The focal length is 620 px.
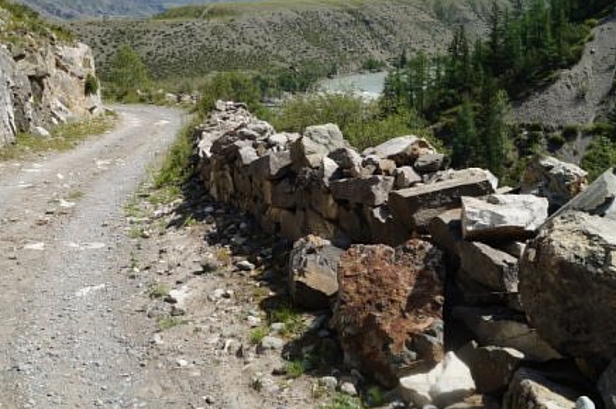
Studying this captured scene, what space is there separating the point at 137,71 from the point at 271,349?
56.1 meters

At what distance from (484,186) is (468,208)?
88 cm

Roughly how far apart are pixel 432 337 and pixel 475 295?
69 cm

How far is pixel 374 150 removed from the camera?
373 inches

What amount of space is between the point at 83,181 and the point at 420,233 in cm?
1149

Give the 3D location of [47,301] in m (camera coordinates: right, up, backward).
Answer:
(-3.58, -1.33, -8.35)

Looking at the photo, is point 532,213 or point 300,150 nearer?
point 532,213

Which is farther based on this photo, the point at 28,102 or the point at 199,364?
the point at 28,102

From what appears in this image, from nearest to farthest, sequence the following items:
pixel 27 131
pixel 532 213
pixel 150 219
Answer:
pixel 532 213, pixel 150 219, pixel 27 131

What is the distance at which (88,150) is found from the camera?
70.3ft

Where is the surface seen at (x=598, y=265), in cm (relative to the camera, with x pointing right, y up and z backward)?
(212, -44, -479)

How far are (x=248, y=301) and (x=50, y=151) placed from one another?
1495 cm

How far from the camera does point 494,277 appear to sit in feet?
20.0

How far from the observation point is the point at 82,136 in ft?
81.4

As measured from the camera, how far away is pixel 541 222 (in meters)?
6.42

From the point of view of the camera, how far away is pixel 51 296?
335 inches

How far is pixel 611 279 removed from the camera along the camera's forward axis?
186 inches

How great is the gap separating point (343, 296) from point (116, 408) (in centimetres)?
256

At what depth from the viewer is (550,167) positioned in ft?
24.2

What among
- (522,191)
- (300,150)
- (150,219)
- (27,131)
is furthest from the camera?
(27,131)

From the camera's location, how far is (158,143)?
76.9 ft

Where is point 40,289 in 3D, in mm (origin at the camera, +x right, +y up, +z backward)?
(-3839, -1225, -8696)
